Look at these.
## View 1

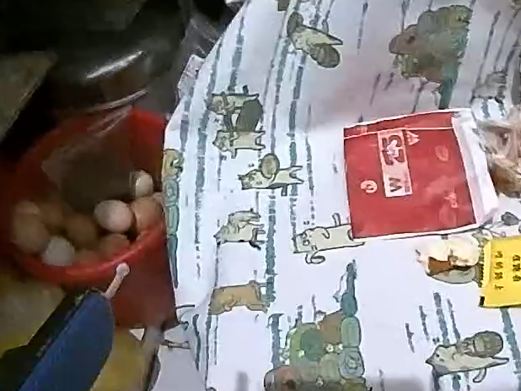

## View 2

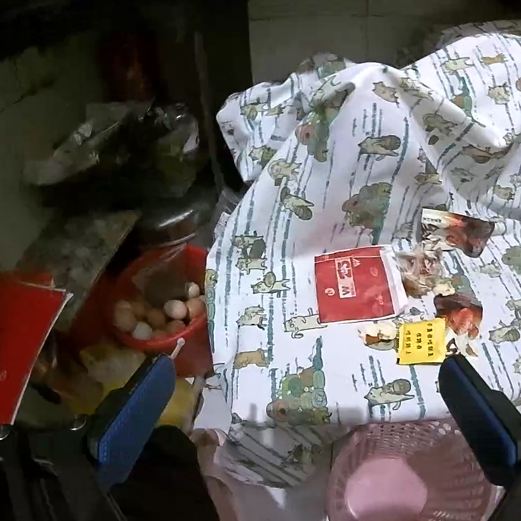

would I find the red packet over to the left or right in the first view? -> Right
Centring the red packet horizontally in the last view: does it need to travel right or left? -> Left
